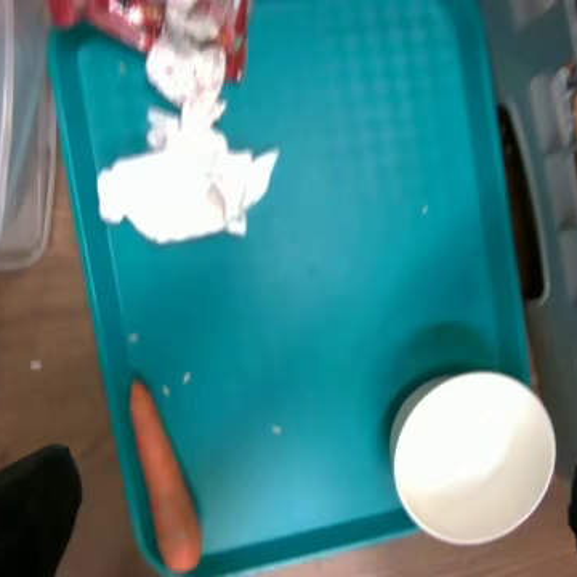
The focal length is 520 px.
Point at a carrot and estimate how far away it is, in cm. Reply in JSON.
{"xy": [177, 526], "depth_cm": 34.3}
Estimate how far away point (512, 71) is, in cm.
36.5
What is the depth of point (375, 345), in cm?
38.7
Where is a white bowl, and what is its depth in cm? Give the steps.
Location: (473, 447)
Edges: (465, 373), (483, 542)
Size in the image = √((483 - 465)² + (542 - 373)²) = 170 px
Physical size ≈ 12.2 cm
Distance = focal length × physical size / size in the image = 520 × 12.2 / 170 = 37.3 cm
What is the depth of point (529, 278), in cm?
40.5
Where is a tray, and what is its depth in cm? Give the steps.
Location: (281, 327)
Edges: (93, 310), (511, 246)
Size in the image = √((511 - 93)² + (310 - 246)²) = 423 px
Physical size ≈ 30.1 cm
Distance = focal length × physical size / size in the image = 520 × 30.1 / 423 = 37.0 cm
